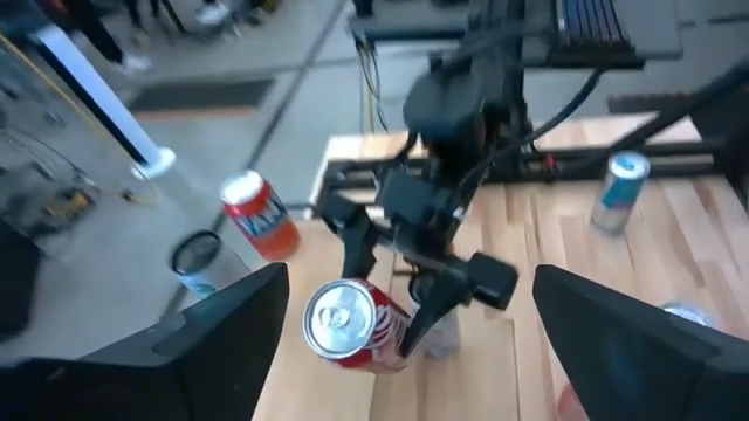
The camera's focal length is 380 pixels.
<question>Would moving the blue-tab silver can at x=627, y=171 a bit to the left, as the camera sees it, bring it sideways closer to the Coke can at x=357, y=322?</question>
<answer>yes</answer>
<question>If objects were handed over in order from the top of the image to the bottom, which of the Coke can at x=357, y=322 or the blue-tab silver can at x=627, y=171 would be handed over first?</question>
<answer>the blue-tab silver can</answer>
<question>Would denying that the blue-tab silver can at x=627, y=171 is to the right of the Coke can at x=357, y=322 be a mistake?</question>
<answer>yes</answer>
